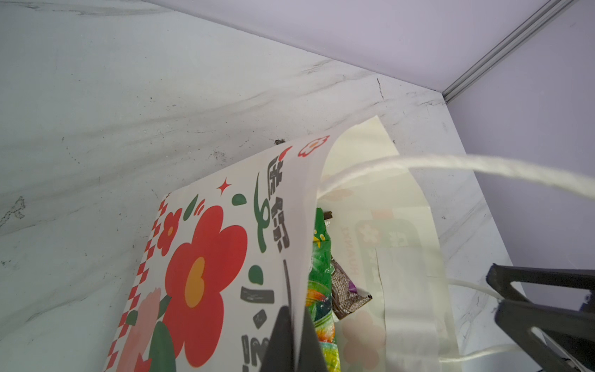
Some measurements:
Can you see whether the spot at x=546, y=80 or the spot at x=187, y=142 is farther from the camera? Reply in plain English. It would be the spot at x=546, y=80.
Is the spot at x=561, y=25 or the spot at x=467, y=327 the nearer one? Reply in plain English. The spot at x=467, y=327 sits closer.
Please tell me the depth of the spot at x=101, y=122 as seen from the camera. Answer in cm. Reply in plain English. That's 34.8 cm.
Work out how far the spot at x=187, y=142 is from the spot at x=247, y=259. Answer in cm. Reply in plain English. Straight line: 32.3 cm.
